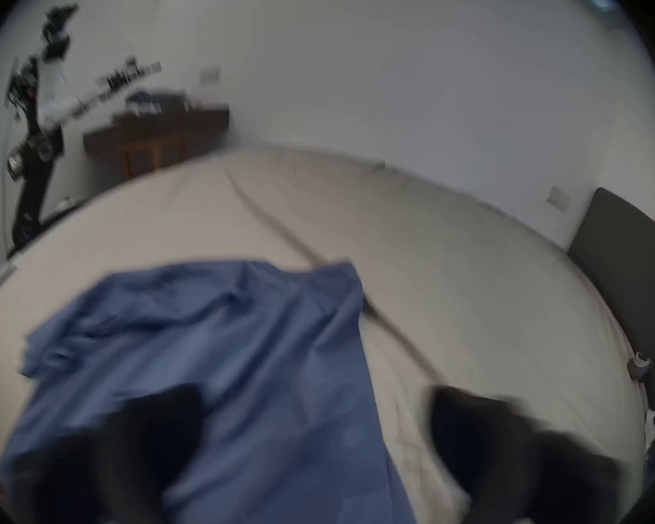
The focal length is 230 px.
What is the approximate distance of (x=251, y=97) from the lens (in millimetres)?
1064

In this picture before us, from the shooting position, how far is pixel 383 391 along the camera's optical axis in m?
0.183

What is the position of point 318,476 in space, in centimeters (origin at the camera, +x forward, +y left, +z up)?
(10.3, 0.4, -13.6)

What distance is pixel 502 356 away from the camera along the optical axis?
9.22 inches

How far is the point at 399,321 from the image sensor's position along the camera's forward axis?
25.9cm

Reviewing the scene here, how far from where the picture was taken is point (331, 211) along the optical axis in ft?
1.608

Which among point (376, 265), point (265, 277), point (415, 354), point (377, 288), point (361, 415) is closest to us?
point (361, 415)

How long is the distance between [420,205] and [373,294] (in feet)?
1.600

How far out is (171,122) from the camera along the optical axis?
2.686ft

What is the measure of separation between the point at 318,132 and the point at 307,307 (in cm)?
115.2

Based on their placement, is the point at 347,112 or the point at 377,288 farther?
the point at 347,112

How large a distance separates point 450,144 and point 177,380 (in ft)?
4.241

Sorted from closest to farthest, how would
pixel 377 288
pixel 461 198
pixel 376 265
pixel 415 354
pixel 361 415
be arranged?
pixel 361 415 < pixel 415 354 < pixel 377 288 < pixel 376 265 < pixel 461 198

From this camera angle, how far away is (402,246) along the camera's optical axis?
1.371 ft

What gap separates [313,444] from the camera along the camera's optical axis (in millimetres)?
121

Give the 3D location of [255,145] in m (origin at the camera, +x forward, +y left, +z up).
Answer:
(1.227, 0.419, 0.709)

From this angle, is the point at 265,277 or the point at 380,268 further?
the point at 380,268

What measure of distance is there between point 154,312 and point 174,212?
0.947 ft

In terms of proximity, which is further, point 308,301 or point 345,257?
point 345,257

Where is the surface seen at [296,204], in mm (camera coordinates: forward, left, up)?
(492, 68, 127)

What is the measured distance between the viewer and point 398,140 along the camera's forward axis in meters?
1.027

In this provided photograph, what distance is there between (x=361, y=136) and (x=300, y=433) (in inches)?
48.38

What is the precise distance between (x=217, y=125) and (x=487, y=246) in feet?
4.778
